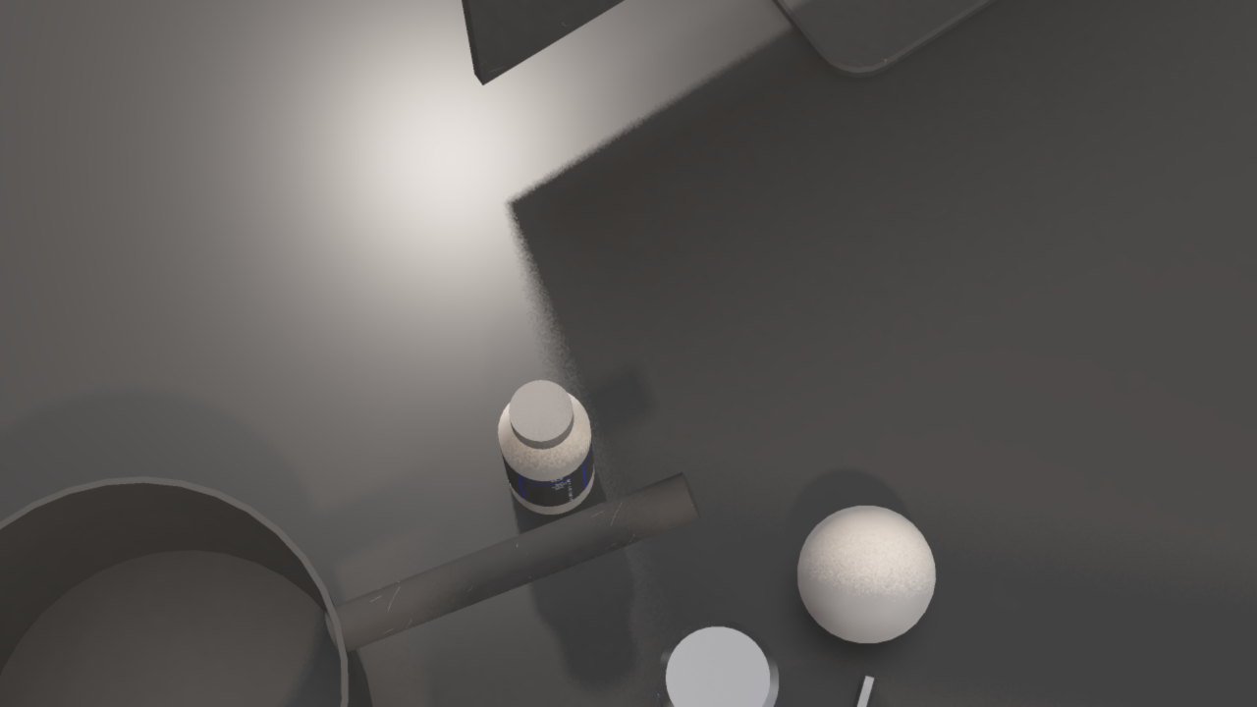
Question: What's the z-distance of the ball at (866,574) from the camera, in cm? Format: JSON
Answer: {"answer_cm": 101.4}

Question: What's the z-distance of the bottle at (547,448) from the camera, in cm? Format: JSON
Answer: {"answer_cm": 101.1}

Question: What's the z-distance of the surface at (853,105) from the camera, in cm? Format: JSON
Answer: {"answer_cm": 116.8}

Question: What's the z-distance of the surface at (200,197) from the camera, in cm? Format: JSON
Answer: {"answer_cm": 115.5}

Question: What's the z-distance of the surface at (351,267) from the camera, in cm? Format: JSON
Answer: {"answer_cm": 114.0}

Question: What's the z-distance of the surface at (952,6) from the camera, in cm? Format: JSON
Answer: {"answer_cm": 117.7}

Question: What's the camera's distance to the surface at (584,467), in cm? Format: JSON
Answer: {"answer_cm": 105.2}

